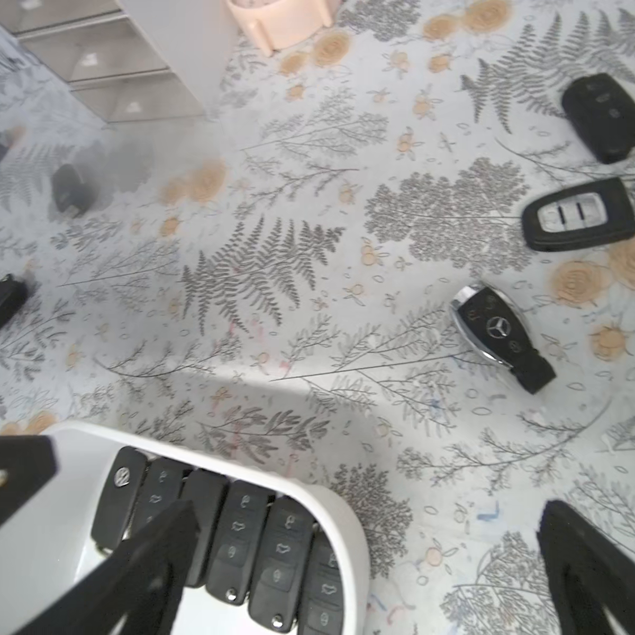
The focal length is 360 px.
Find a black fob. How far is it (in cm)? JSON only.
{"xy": [606, 117], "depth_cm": 23.4}
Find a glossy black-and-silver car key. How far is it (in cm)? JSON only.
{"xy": [490, 323], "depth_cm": 22.0}
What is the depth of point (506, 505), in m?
0.20
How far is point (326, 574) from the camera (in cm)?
20.3
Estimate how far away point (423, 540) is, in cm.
21.1
